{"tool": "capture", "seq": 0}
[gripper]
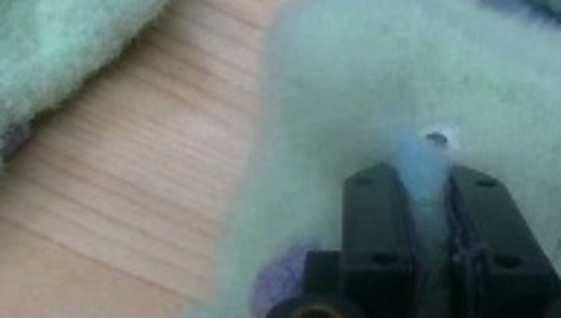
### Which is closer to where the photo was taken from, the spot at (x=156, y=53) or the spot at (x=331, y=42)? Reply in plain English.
Of the spot at (x=156, y=53) and the spot at (x=331, y=42), the shallower in depth is the spot at (x=331, y=42).

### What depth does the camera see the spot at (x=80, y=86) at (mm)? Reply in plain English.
The distance from the camera to the spot at (x=80, y=86) comes out to 148 mm.

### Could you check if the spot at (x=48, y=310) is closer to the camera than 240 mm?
yep

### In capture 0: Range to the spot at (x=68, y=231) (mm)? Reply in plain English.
The photo places the spot at (x=68, y=231) at a depth of 130 mm.

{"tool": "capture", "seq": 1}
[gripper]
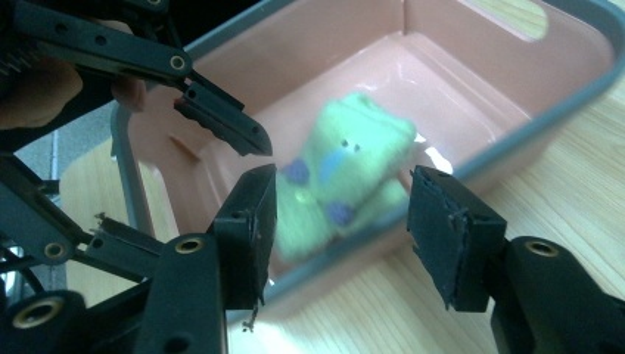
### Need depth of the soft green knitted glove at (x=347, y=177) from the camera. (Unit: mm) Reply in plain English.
The soft green knitted glove at (x=347, y=177) is at a depth of 193 mm.

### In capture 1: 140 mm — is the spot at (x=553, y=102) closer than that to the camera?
nope

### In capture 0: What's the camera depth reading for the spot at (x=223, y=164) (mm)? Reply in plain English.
The distance between the lens and the spot at (x=223, y=164) is 135 mm.

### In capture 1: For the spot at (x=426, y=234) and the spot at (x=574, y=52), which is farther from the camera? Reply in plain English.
Given the spot at (x=426, y=234) and the spot at (x=574, y=52), the farther one from the lens is the spot at (x=574, y=52).

